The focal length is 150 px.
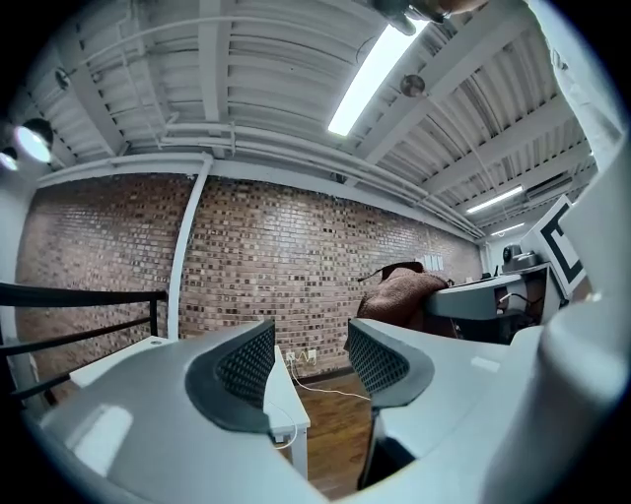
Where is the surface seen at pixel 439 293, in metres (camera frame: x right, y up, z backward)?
(0.126, -0.047, -0.122)

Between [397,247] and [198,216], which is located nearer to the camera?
[198,216]

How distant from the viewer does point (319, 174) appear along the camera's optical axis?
2.205 meters

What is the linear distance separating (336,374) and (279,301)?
3.676ft

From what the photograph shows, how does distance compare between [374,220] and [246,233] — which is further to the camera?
[374,220]

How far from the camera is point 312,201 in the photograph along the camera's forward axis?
186.9 cm

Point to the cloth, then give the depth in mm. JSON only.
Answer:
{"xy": [400, 294], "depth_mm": 144}

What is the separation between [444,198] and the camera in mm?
2719

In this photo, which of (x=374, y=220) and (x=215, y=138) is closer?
(x=215, y=138)

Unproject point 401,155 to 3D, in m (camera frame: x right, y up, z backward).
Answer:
(1.313, 1.396, -1.847)

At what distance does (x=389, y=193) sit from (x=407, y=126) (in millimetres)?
1471

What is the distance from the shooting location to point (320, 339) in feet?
4.892

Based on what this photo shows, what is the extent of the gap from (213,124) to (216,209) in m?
0.890

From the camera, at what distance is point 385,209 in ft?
7.655

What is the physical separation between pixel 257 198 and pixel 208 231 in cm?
66.2

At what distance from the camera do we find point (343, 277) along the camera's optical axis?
176.7 cm

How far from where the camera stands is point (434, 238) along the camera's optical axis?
9.017 ft

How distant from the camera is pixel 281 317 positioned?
1.420m
